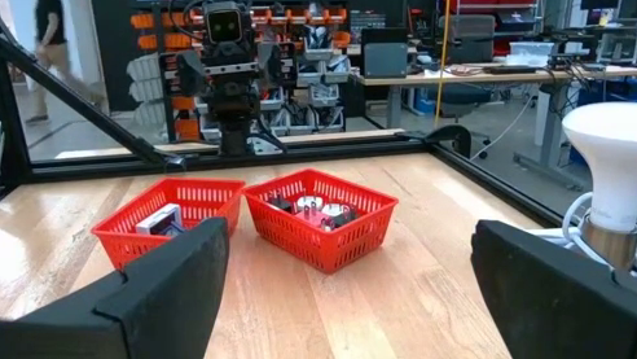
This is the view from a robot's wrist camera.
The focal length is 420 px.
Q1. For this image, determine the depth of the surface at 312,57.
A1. 225.9cm.

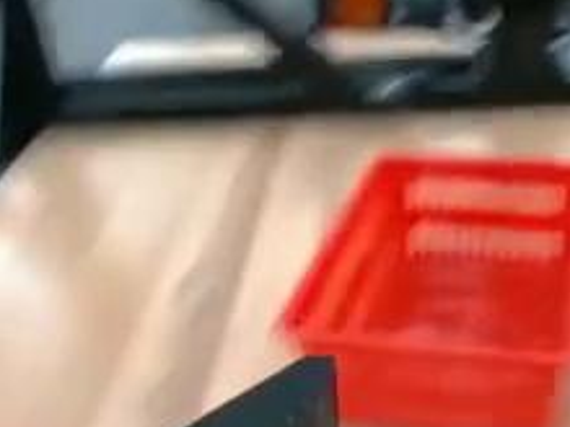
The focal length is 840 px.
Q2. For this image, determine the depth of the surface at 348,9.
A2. 258.0cm.

